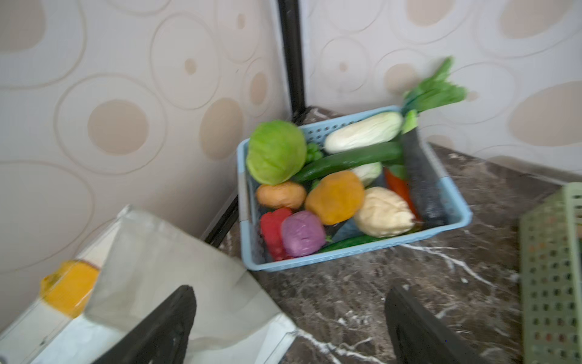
Which is nearer to the fingers' tips: the knobbly pale cauliflower or the purple onion?
[a] the knobbly pale cauliflower [b] the purple onion
-> b
Which is nearer to the fingers' tips: the long white radish or the round leafy cabbage?
[a] the long white radish [b] the round leafy cabbage
-> b
Which is nearer to the fingers' tips: the smooth dark cucumber or the red pepper?
[a] the smooth dark cucumber [b] the red pepper
-> b
